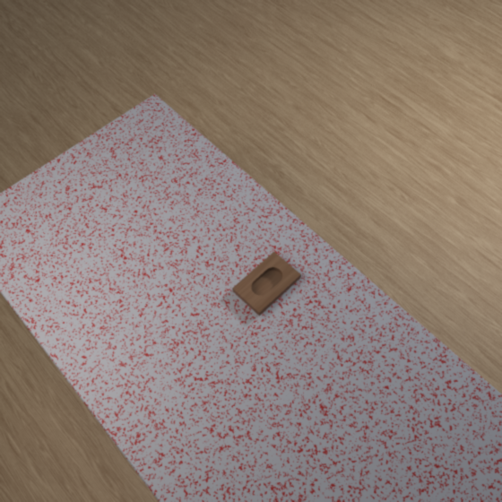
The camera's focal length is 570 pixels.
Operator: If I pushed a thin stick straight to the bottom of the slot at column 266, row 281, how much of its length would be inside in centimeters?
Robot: 1.3 centimetres
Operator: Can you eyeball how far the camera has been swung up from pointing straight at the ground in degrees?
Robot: 30 degrees
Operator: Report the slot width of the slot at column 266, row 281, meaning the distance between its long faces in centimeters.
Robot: 3.7 centimetres
